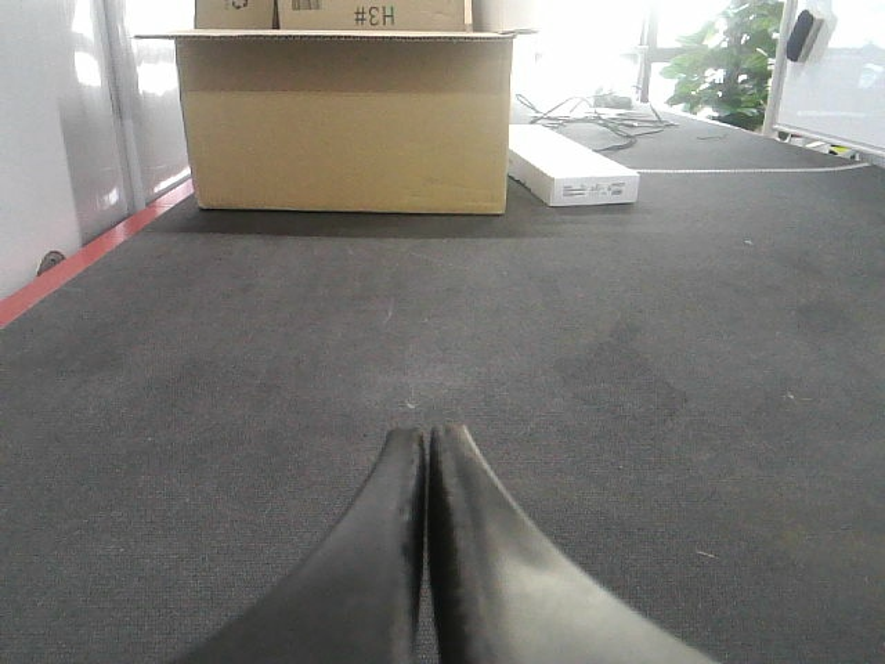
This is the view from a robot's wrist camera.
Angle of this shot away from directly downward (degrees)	66°
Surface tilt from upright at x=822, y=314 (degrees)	90°
